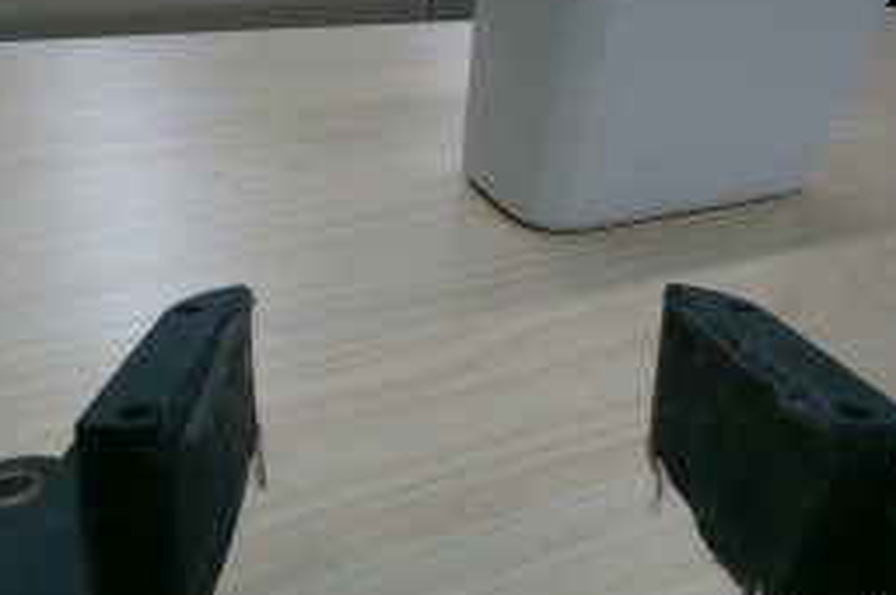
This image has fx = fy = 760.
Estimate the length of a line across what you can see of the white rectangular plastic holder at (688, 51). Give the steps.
Physical size ≈ 14.6 cm
Edges: (473, 33), (860, 67)
Size in pixels = √((860 - 473)² + (67 - 33)²) = 388 px
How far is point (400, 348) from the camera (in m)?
0.211
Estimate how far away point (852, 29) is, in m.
0.269
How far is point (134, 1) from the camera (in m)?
1.481
